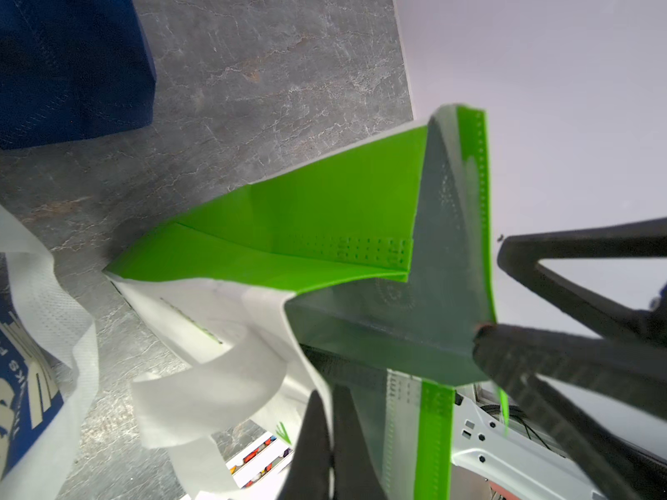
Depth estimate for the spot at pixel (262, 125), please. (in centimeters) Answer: Along the camera's viewing axis, the spot at pixel (262, 125) is 34.8 centimeters out.
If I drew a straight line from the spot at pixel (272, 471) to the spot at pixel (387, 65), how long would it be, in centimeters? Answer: From the spot at pixel (272, 471) to the spot at pixel (387, 65) it is 60.4 centimeters.
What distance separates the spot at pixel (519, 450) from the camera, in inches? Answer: In this image, the depth of the spot at pixel (519, 450) is roughly 12.6 inches.
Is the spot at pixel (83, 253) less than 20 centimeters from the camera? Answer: No.
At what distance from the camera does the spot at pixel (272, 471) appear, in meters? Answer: The spot at pixel (272, 471) lies at roughly 0.354 meters from the camera.
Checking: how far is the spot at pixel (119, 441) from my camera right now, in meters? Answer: The spot at pixel (119, 441) appears at a camera distance of 0.263 meters.
